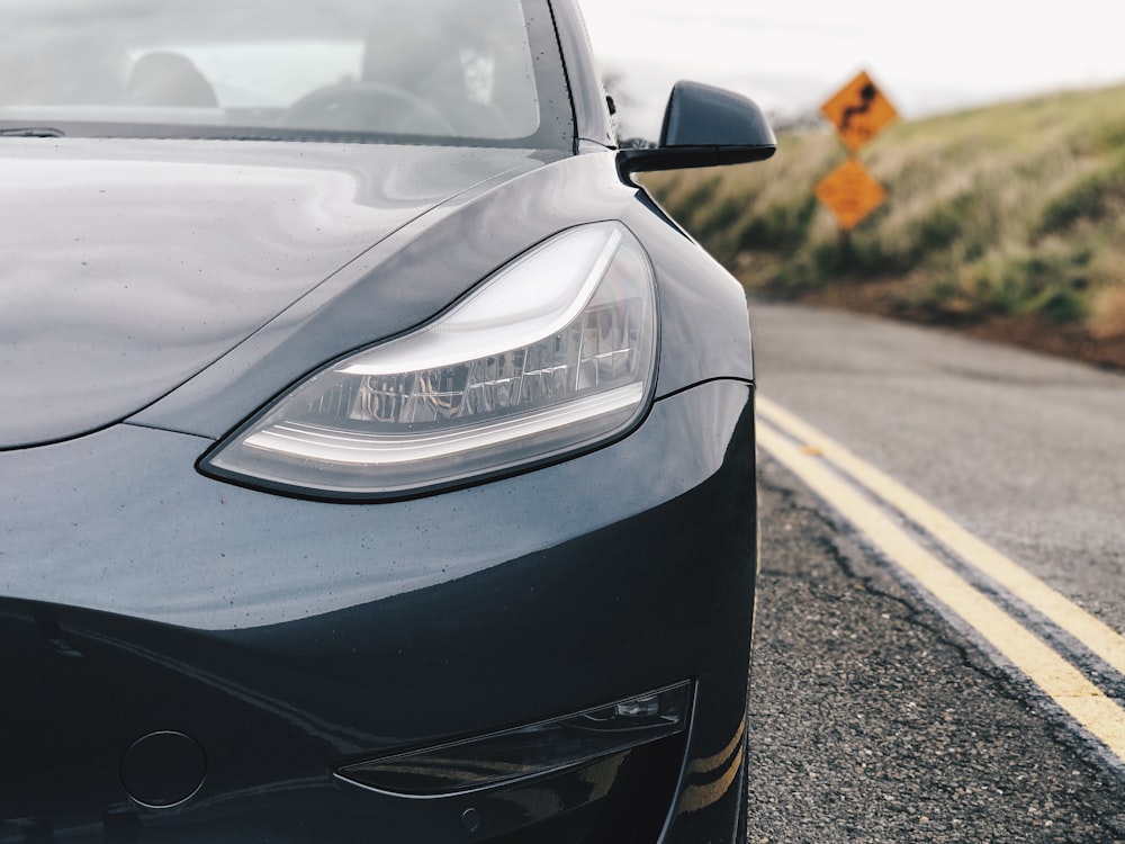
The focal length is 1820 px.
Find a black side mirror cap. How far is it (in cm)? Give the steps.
Pixel: (704, 133)
Opposite edges: (618, 153), (765, 118)
Size in pixels = √((765 - 618)² + (153 - 118)²) = 151 px
Actual size ≈ 21.2 cm
Distance from the camera = focal length × actual size / size in pixels = 1820 × 21.2 / 151 = 255.5 cm
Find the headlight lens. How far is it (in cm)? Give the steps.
Pixel: (471, 382)
Opposite edges: (212, 473), (654, 304)
Size in pixels = √((654 - 212)² + (473 - 304)²) = 473 px
Actual size ≈ 49.9 cm
Distance from the camera = focal length × actual size / size in pixels = 1820 × 49.9 / 473 = 192.0 cm
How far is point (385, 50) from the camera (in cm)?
287.7
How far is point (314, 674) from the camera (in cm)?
178.3
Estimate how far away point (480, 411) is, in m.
1.91
